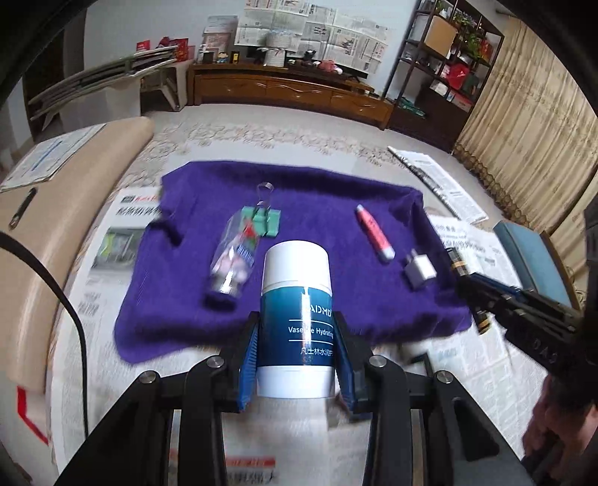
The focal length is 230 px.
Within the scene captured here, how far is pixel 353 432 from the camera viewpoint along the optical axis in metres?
0.148

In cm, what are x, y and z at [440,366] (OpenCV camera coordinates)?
(15.8, 11.5, 19.5)

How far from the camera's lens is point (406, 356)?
0.197m

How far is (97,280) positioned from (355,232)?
11.97 inches

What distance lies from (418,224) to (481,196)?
220.8 cm

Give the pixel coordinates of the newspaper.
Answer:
(97, 336)

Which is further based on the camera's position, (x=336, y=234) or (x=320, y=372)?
(x=336, y=234)

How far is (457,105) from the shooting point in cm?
158.0

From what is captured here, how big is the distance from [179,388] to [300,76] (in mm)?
2091

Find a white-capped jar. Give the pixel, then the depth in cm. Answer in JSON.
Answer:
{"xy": [296, 321], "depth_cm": 8.9}

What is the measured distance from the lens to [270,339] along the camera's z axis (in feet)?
0.292

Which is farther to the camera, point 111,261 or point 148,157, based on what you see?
point 148,157

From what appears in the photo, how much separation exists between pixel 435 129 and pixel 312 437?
2.806 meters

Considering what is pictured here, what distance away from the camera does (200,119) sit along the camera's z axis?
1325 mm

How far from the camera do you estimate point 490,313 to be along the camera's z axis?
0.411 ft

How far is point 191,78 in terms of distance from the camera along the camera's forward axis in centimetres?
127.8

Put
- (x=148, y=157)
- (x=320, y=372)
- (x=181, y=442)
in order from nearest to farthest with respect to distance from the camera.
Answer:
(x=181, y=442) → (x=320, y=372) → (x=148, y=157)

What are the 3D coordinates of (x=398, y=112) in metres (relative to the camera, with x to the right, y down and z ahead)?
(1.017, -1.452, 1.742)

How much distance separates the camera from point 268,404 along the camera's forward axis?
153 mm
